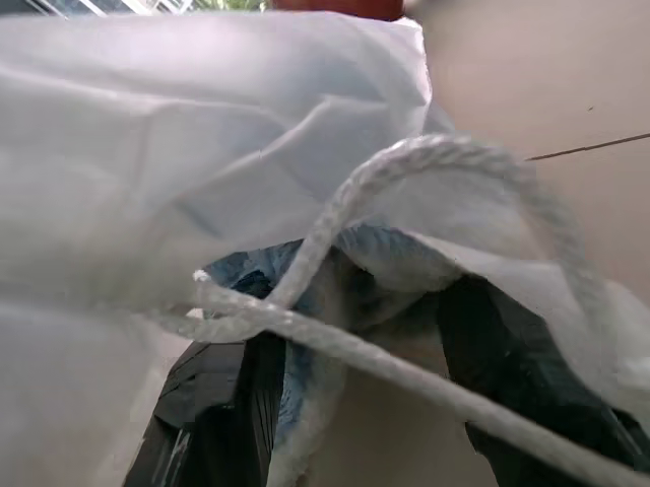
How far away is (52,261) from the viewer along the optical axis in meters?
0.08

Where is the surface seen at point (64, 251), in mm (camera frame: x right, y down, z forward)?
(-52, 2, 81)

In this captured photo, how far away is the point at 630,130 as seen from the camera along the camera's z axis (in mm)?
130

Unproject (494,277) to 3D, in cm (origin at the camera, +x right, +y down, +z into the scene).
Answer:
(3.3, 0.6, 7.5)

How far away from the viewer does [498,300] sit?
6.9 centimetres

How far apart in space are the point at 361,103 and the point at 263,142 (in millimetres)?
24

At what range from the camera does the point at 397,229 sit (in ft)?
0.26

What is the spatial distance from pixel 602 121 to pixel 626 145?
0.02 m

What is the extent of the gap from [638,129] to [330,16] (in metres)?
0.11

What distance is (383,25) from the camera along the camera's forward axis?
0.10m

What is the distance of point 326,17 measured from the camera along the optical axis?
0.09 metres

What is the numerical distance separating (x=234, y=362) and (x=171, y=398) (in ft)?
0.04

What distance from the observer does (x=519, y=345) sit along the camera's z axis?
0.204 ft

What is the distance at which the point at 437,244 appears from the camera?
0.08m

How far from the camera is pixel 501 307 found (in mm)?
68

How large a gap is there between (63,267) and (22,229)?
11 millimetres

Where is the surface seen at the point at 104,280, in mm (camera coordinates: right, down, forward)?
(-43, 7, 80)
